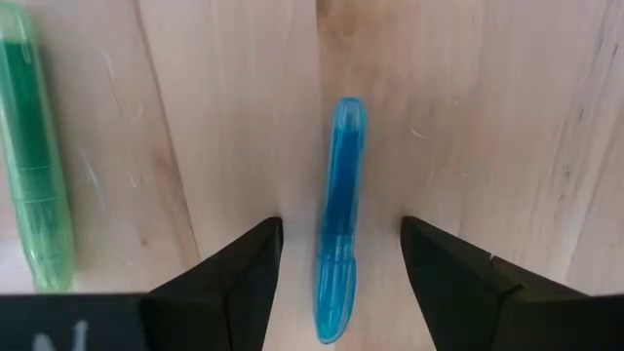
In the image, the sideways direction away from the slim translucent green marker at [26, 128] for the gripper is right.
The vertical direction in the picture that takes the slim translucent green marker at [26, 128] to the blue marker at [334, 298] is down.
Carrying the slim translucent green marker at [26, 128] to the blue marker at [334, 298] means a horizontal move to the right in the frame.
